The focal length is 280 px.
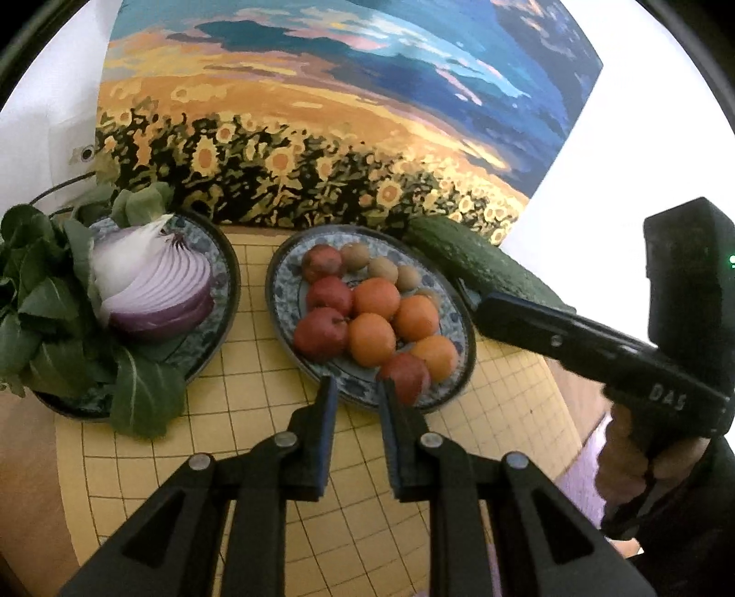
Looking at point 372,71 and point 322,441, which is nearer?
point 322,441

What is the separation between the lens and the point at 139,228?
0.107 metres

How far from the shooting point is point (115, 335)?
9.4 centimetres

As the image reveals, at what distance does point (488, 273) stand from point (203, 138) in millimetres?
282

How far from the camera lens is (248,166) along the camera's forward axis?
192 mm

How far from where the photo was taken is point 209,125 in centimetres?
15.3

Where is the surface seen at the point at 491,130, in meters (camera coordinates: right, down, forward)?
(0.141, -0.190, 0.222)

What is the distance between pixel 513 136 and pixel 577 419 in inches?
14.03

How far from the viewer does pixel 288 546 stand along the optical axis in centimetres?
10.5

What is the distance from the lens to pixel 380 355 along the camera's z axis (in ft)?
0.549

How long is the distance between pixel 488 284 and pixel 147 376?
0.290m

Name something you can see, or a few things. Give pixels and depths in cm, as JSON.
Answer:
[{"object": "cut red onion", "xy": [156, 284], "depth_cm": 10.7}, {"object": "sunflower painting", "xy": [321, 115], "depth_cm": 17.8}, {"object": "blue patterned plate", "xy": [280, 294], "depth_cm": 18.4}]

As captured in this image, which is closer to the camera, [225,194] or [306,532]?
[306,532]

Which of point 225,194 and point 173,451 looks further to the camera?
point 225,194

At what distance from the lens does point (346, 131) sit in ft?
0.642

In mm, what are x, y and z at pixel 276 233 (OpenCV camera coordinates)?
(-73, -74, 246)

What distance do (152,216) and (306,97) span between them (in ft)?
0.462

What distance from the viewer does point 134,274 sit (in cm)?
10.4
